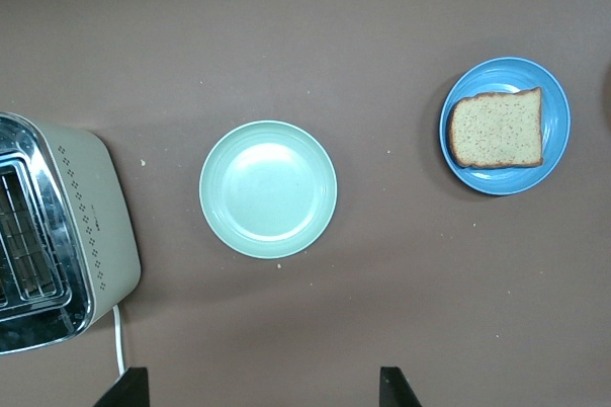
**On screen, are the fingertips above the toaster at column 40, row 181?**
No.

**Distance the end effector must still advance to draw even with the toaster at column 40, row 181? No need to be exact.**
~24 cm.

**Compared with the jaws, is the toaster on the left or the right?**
Left.

